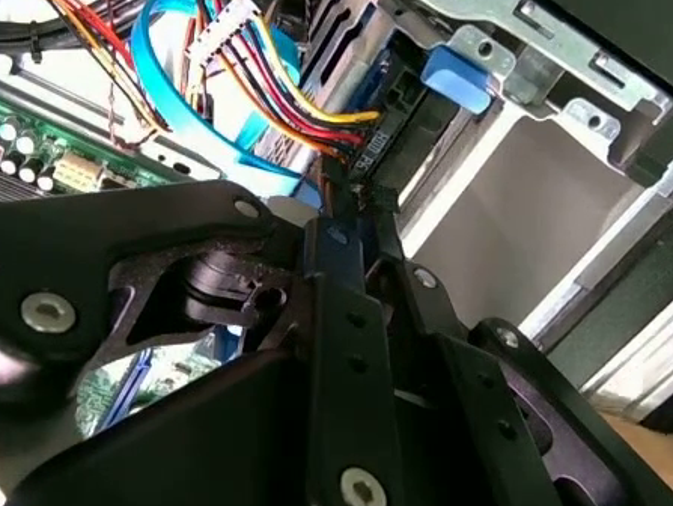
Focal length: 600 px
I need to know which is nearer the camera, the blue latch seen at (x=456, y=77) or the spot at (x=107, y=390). The blue latch seen at (x=456, y=77)
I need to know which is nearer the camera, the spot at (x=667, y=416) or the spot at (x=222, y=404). The spot at (x=222, y=404)
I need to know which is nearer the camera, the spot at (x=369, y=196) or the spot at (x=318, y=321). The spot at (x=318, y=321)
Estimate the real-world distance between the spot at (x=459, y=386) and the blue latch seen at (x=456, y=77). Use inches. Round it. Roughly 3 inches
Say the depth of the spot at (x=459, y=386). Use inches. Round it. Roughly 4 inches
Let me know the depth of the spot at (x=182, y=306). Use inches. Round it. Roughly 4 inches
